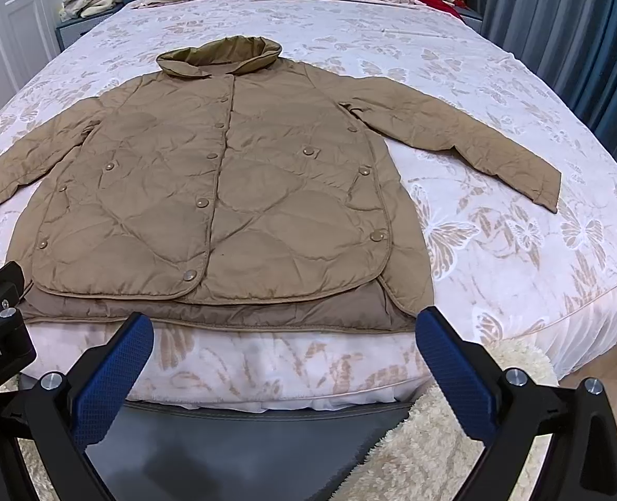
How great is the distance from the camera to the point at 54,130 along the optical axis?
429 millimetres

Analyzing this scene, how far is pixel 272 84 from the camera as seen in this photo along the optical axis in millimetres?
517

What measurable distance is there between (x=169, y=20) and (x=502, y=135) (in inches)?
45.47

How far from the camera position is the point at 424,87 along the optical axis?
2.021 ft

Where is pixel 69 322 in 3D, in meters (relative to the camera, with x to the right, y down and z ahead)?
(-0.248, 0.084, 0.266)

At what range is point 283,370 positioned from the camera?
28.3 centimetres

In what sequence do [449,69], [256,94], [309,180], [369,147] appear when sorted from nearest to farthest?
1. [309,180]
2. [369,147]
3. [256,94]
4. [449,69]

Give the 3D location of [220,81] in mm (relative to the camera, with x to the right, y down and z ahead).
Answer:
(-159, -308, 513)

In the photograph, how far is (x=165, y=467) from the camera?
9.03 inches

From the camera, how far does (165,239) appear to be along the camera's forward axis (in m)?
0.29

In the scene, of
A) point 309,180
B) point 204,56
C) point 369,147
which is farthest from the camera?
point 204,56

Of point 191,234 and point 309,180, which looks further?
point 309,180

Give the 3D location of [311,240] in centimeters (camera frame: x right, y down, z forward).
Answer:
(0.3, -0.9, 31.1)

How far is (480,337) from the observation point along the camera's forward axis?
300mm

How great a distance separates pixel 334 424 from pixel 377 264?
16.4 cm

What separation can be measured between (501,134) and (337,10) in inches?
36.06

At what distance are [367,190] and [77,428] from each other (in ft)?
1.16

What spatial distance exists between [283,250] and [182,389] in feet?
0.55

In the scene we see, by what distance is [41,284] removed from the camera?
252mm

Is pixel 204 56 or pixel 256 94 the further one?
pixel 204 56

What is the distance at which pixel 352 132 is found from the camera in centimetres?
43.4

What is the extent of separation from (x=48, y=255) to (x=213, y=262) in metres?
0.20

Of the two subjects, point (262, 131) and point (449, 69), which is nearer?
point (262, 131)
